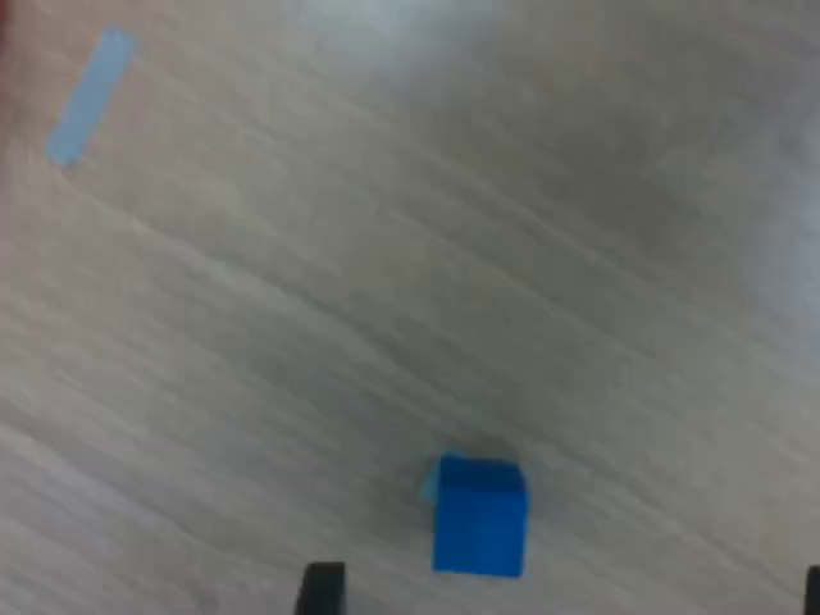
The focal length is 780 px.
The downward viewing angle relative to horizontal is 82 deg.
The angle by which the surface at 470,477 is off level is 89 deg.
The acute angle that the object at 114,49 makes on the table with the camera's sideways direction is 59 deg.
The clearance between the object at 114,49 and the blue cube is 14.1 cm.
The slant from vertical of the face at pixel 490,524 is 87 deg.
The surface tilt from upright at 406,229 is 90 deg.
